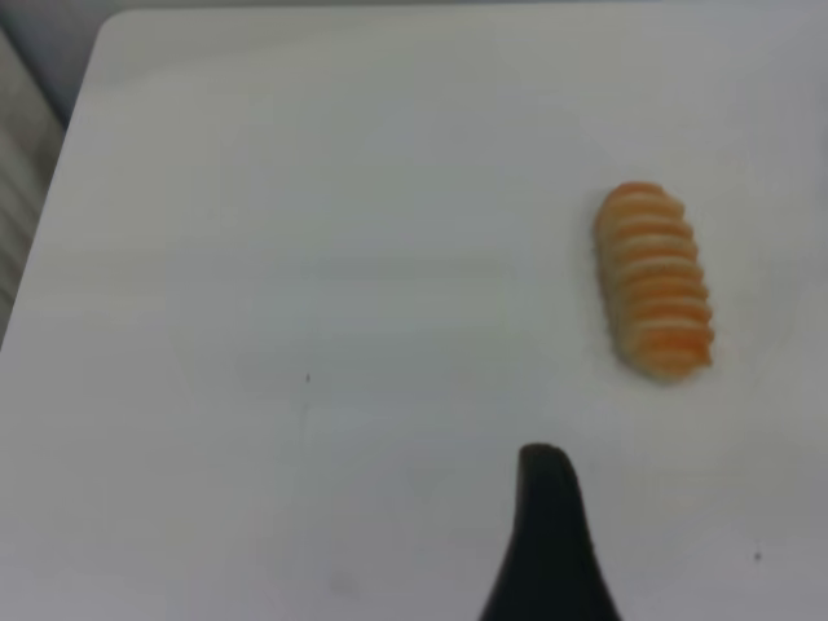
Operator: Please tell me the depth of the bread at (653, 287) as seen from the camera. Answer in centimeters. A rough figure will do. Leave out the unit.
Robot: 51
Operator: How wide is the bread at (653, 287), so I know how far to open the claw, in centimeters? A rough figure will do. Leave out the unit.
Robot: 6
